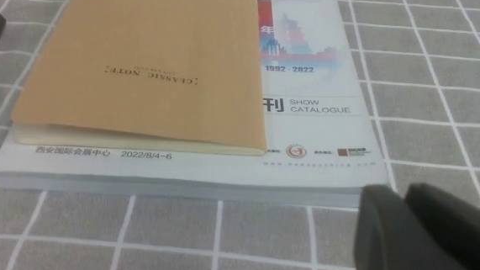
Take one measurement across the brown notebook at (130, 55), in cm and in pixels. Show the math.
Actual size ~ 14.4 cm
Endpoints: (43, 51), (259, 61)
Size in the image = sqrt((259 - 43)**2 + (61 - 51)**2) = 216 px
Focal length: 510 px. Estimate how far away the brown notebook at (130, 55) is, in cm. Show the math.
Depth = focal length * actual size / size in the image = 510 * 14.4 / 216 = 34.0 cm
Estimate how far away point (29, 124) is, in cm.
28.1
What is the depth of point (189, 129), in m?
0.294
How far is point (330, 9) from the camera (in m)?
0.418
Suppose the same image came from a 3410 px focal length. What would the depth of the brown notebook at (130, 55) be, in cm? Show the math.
Depth = focal length * actual size / size in the image = 3410 * 14.4 / 216 = 227.3 cm
